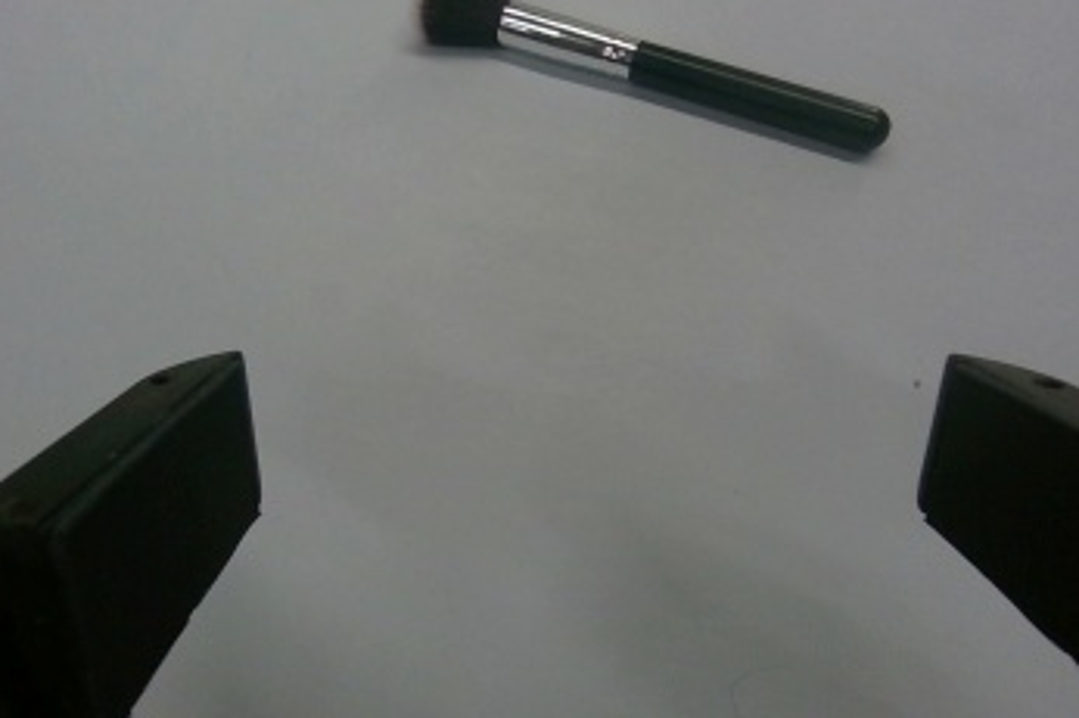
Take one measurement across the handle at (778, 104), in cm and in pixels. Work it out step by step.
Physical size ~ 7.5 cm
Edges: (632, 60), (885, 136)
Size in the image = sqrt((885 - 632)**2 + (136 - 60)**2) = 264 px
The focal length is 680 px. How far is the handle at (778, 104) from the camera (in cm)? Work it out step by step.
Distance = focal length * physical size / size in the image = 680 * 7.5 / 264 = 19.3 cm
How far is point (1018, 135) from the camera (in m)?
0.189
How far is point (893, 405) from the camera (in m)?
0.158
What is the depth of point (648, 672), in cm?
13.9
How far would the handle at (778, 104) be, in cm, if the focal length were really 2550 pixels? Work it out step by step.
Distance = focal length * physical size / size in the image = 2550 * 7.5 / 264 = 72.4 cm
